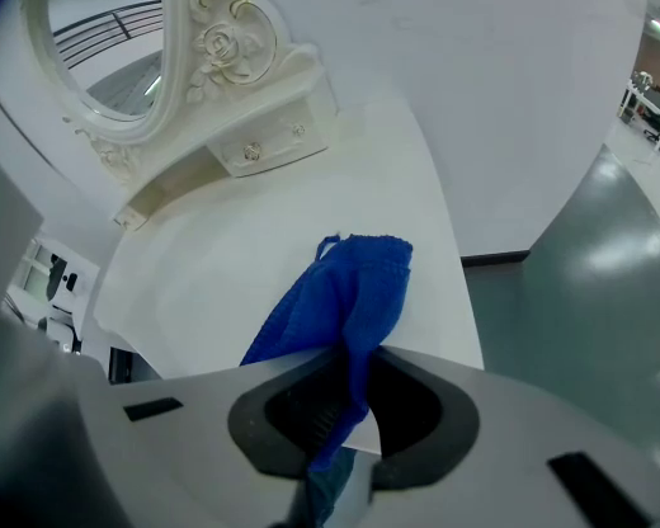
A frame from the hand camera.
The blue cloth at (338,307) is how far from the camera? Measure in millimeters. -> 110mm
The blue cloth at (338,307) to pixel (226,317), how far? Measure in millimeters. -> 131mm
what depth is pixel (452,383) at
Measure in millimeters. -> 58mm
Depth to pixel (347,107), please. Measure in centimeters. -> 29.4cm
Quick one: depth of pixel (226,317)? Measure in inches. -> 7.1in
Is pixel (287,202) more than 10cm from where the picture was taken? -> Yes
